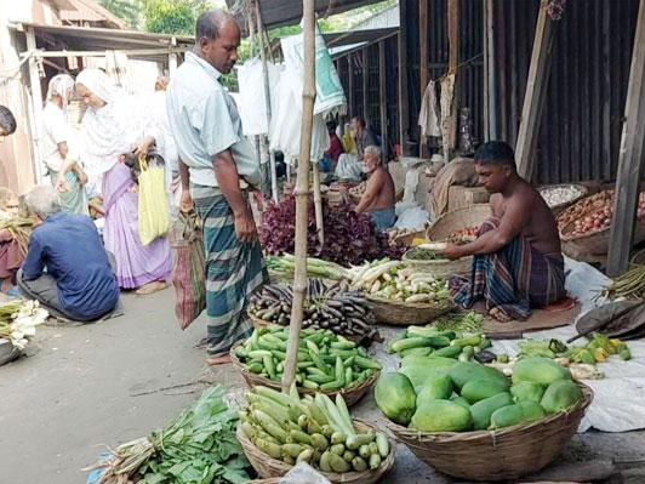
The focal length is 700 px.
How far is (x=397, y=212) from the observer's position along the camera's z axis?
9.59 metres

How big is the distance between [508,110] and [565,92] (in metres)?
0.78

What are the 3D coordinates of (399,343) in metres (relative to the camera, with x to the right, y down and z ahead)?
(0.41, 0.54, 3.71)

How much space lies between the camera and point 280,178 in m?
14.8

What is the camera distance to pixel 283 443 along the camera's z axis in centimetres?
243

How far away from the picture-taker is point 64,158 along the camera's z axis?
7.94 m

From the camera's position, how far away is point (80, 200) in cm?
799

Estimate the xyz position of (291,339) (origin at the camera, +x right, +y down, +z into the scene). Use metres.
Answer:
(-0.12, 0.39, 2.78)

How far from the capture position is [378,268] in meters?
4.88

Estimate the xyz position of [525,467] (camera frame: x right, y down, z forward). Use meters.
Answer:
(0.69, 0.77, 2.38)

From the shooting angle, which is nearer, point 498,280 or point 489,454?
point 489,454

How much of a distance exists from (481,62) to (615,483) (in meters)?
8.49

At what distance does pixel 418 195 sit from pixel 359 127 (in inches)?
197

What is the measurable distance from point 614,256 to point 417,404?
3181mm

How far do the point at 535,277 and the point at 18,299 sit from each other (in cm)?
449

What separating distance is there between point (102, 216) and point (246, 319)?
5434mm

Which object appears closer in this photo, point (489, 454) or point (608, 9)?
point (489, 454)

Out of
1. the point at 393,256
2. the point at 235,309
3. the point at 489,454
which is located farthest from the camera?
the point at 393,256

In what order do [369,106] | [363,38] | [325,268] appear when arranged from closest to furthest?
[325,268] → [363,38] → [369,106]

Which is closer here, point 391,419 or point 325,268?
point 391,419

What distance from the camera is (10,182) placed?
11167 millimetres

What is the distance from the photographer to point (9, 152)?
11.2 metres

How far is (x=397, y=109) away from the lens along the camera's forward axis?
14937 millimetres
